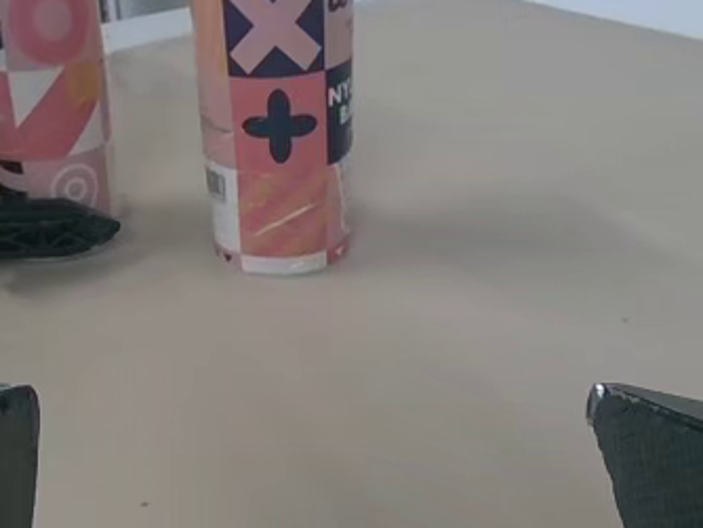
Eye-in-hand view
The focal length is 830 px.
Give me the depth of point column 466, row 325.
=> 13.2 inches
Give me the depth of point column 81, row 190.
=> 15.6 inches
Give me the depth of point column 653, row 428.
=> 3.6 inches
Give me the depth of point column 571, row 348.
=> 12.6 inches
